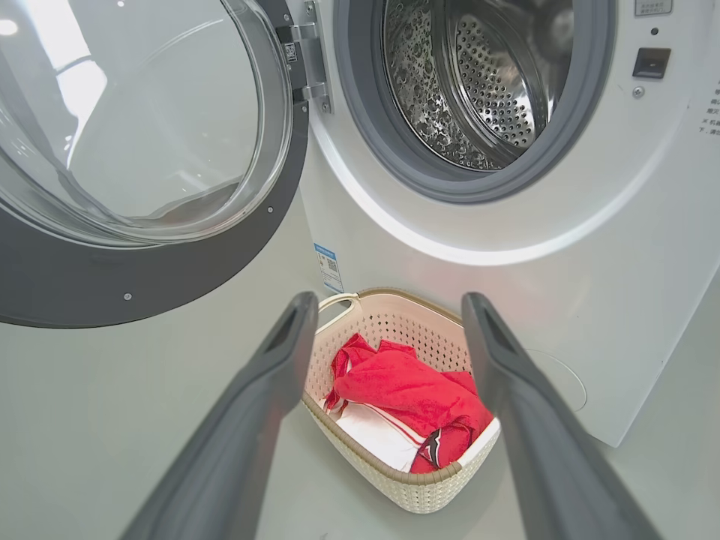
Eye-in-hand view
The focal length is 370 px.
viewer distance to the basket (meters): 0.377
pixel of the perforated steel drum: (488, 82)
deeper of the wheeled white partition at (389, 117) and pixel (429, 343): Not found
